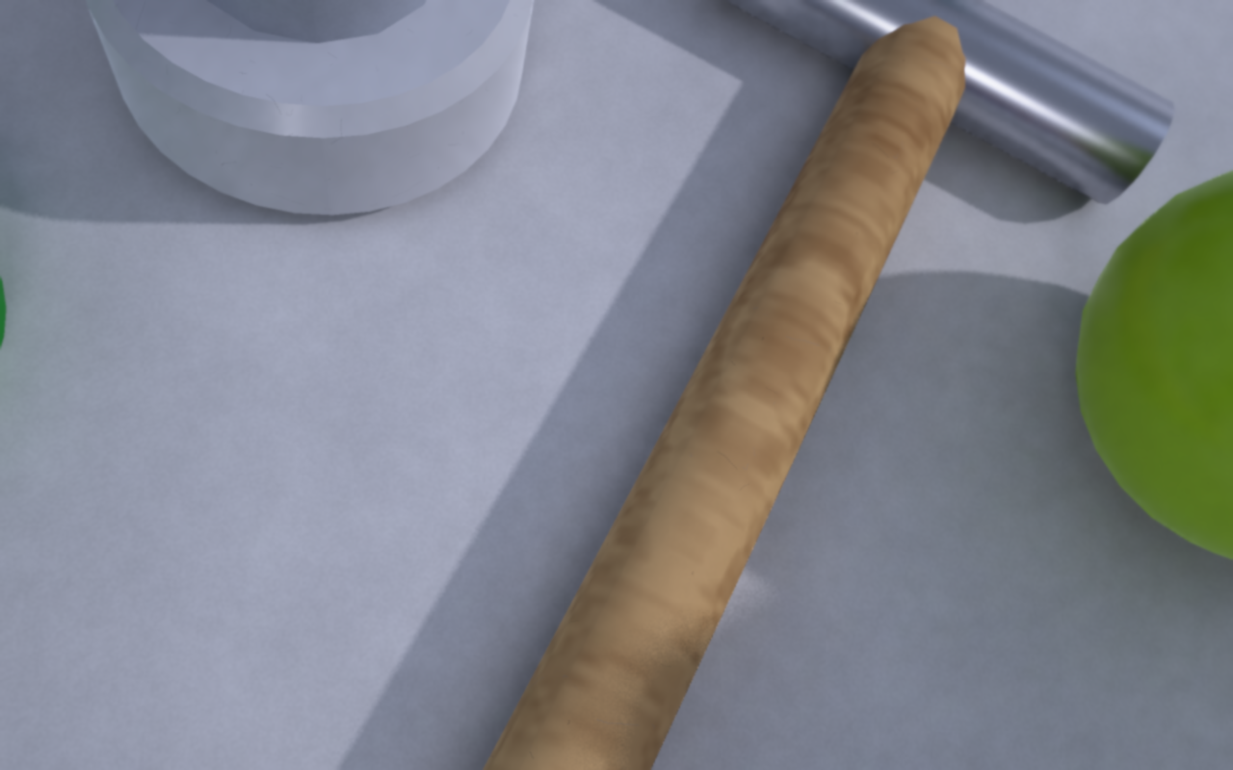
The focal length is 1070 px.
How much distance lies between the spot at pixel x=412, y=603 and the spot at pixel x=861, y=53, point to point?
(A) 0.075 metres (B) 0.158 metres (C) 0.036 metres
B
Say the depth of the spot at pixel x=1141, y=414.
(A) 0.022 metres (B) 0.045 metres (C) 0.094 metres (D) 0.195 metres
D
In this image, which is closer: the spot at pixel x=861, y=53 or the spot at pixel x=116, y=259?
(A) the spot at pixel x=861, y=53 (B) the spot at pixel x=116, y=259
B
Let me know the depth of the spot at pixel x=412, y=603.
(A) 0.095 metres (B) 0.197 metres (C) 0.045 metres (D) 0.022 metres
B
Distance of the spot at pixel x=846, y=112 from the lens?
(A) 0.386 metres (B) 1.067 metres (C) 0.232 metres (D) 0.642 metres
C
